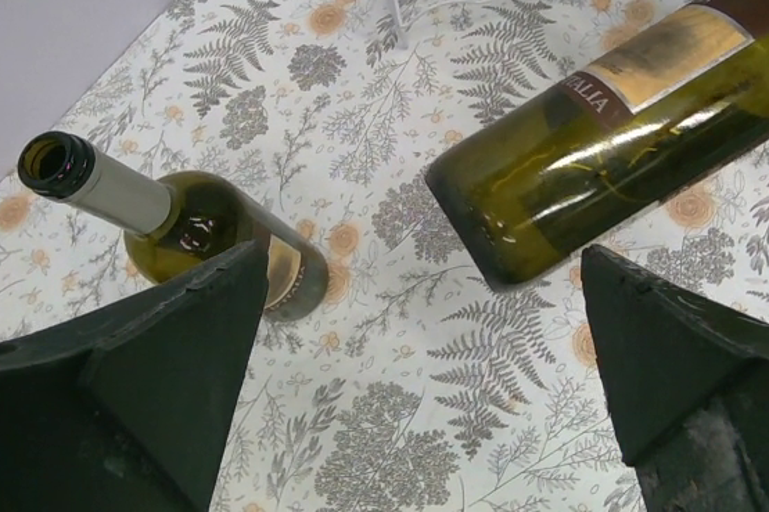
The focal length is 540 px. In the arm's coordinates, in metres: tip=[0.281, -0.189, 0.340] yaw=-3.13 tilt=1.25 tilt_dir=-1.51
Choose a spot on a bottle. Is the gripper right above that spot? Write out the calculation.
Bottle: at (762, 49)
Where the gripper would land: (477, 355)
Offset right in the picture ≈ 0.132 m
Offset up in the picture ≈ 0.098 m
Picture right, in the arm's axes = (cos(yaw), sin(yaw)) = (cos(-3.13), sin(-3.13)) = (-1.000, -0.012)
Picture up, in the arm's axes = (-sin(yaw), cos(yaw)) = (0.012, -1.000)
Move = offset right × picture right + offset up × picture up = 0.132 × (-1.000, -0.012) + 0.098 × (0.012, -1.000) = (-0.131, -0.100) m
Target = tip + move = (0.281, -0.189) + (-0.131, -0.100) = (0.150, -0.289) m
Length of the move = √((-0.131)² + (-0.100)²) = 0.165 m
Lined up (within 0.02 m)? 0.165 ≥ 0.02, so no
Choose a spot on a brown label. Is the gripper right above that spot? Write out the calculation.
Brown label: at (744, 7)
Where the gripper would land: (477, 355)
Offset right in the picture ≈ 0.128 m
Offset up in the picture ≈ 0.119 m
Picture right, in the arm's axes = (cos(yaw), sin(yaw)) = (cos(-3.13), sin(-3.13)) = (-1.000, -0.012)
Picture up, in the arm's axes = (-sin(yaw), cos(yaw)) = (0.012, -1.000)
Move = offset right × picture right + offset up × picture up = 0.128 × (-1.000, -0.012) + 0.119 × (0.012, -1.000) = (-0.127, -0.121) m
Target = tip + move = (0.281, -0.189) + (-0.127, -0.121) = (0.154, -0.310) m
Length of the move = √((-0.127)² + (-0.121)²) = 0.175 m
Lined up (within 0.02 m)? 0.175 ≥ 0.02, so no
